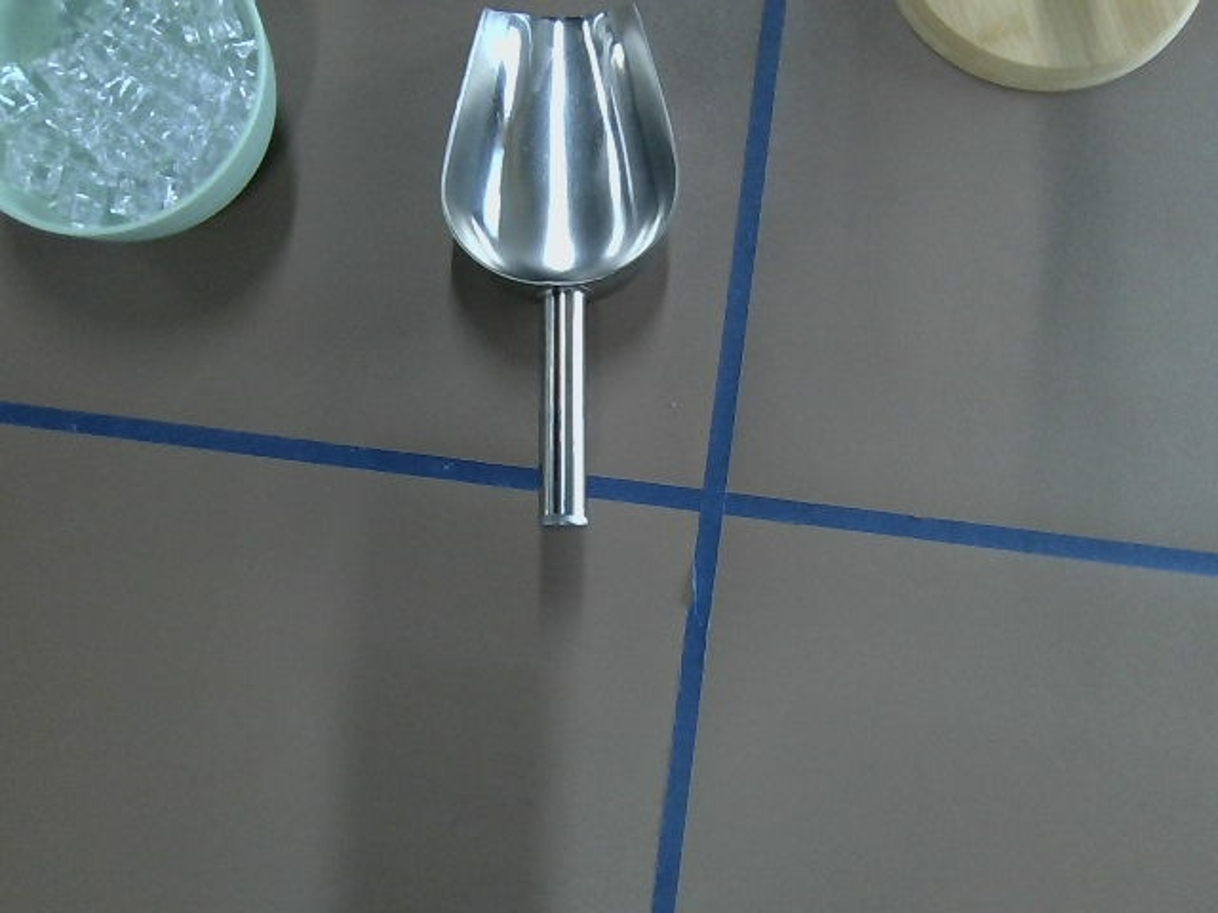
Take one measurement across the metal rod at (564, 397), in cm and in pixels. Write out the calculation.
Real size ≈ 9.6 cm
Edge pixels: (564, 288), (564, 525)
Size in the image = 525 - 288 = 237 px
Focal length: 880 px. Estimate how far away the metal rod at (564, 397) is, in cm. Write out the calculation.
Depth = focal length × real size / size in the image = 880 × 9.6 / 237 = 35.6 cm
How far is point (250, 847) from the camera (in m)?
0.377
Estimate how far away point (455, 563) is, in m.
0.386
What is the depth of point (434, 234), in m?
0.399
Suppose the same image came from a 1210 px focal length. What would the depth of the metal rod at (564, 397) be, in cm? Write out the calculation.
Depth = focal length × real size / size in the image = 1210 × 9.6 / 237 = 49.0 cm
